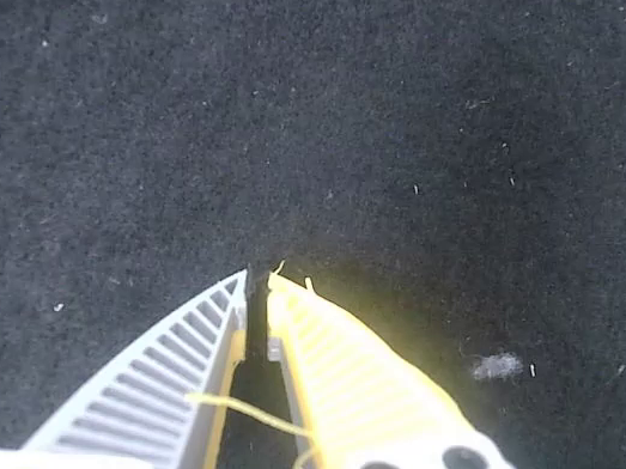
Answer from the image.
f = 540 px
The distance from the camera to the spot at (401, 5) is 14.4 centimeters.
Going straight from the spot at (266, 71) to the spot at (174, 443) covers 9.2 centimeters.
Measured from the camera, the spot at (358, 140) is 14.1 centimeters away.
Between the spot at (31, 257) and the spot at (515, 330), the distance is 12.3 centimeters.
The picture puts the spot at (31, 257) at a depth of 12.7 centimeters.
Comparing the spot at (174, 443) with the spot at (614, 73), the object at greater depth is the spot at (614, 73).
